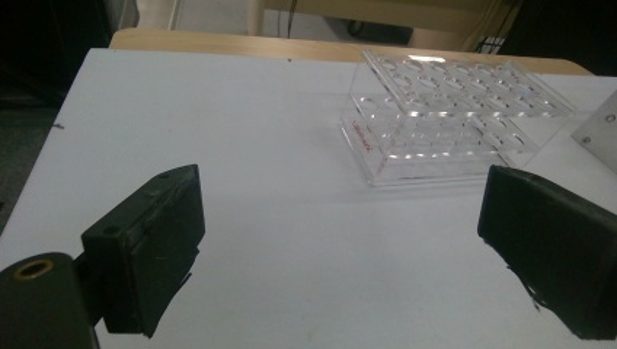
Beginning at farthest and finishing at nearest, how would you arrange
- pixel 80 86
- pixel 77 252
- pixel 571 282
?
pixel 80 86
pixel 77 252
pixel 571 282

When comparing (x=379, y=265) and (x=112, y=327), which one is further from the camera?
(x=379, y=265)

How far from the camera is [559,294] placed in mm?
68

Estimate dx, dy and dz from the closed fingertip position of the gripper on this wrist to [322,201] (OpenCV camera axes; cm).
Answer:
(0.0, 1.7, 11.6)

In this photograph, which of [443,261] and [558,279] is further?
[443,261]

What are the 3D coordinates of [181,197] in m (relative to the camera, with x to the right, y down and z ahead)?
(-0.033, 0.006, 0.081)

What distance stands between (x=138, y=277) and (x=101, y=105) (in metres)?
0.246

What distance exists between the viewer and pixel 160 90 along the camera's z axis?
0.932 feet

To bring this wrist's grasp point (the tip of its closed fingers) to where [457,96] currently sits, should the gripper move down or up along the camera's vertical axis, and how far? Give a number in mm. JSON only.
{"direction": "up", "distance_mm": 58}

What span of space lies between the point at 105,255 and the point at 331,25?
256.4 cm

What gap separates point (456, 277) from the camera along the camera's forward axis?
0.203 m

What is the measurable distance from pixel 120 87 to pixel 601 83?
26.62 inches

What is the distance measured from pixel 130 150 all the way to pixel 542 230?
0.241 metres

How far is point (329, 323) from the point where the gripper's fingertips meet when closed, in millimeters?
96

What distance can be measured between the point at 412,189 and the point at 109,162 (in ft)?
0.737

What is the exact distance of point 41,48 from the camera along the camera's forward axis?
1.026 meters

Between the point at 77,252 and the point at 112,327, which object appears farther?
the point at 77,252

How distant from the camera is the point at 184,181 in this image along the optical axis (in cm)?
8.4

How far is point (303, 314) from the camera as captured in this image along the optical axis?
0.168 meters

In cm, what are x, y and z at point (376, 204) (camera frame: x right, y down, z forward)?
(5.1, 2.2, 23.6)

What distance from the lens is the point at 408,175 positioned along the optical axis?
26.0 centimetres

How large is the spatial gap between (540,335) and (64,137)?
33.7 cm

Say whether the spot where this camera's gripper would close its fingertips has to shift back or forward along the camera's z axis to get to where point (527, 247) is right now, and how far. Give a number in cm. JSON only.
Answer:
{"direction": "back", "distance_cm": 3.6}

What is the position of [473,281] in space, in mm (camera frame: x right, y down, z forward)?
(107, 69, 203)

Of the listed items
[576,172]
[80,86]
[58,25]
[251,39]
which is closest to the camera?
[80,86]

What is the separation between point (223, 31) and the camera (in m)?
1.963

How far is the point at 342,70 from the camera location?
37.6 centimetres
